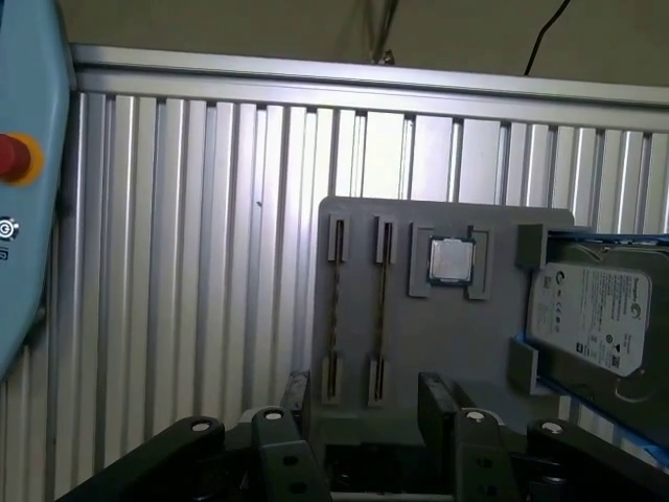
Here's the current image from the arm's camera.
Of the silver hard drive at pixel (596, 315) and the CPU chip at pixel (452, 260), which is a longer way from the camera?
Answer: CPU chip
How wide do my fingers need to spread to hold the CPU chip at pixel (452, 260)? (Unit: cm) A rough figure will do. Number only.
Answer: 3
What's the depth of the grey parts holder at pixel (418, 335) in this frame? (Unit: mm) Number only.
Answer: 333
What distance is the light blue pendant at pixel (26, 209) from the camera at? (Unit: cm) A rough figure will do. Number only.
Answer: 29
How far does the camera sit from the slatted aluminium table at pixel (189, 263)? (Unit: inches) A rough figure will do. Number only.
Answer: 13
